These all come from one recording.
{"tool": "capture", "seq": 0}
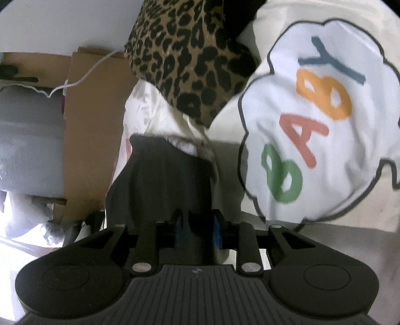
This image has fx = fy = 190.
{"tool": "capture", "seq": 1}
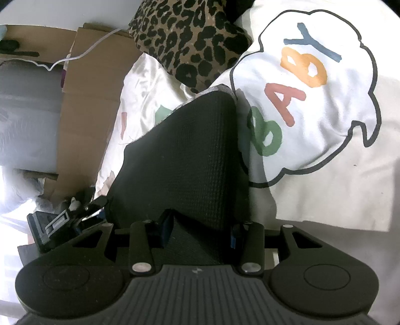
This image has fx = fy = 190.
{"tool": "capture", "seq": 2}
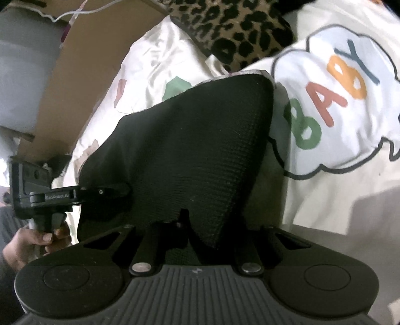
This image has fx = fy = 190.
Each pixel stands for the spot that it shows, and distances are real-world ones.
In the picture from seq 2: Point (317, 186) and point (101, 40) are 55.6 cm apart.
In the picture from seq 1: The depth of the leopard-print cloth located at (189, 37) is 18.1 cm.
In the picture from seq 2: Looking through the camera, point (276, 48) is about 15.4 cm away.
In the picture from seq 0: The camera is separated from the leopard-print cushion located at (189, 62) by 17.3 cm.
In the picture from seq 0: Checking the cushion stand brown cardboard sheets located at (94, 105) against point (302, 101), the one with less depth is point (302, 101).
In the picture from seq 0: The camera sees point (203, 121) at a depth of 19.1 cm.
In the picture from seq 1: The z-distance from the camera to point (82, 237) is 6.9 cm.
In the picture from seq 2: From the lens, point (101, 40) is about 35.6 cm away.
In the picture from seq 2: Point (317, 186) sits 12.1 cm from the camera.
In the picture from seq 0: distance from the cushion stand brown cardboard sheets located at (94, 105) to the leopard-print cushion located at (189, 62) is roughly 40.6 cm
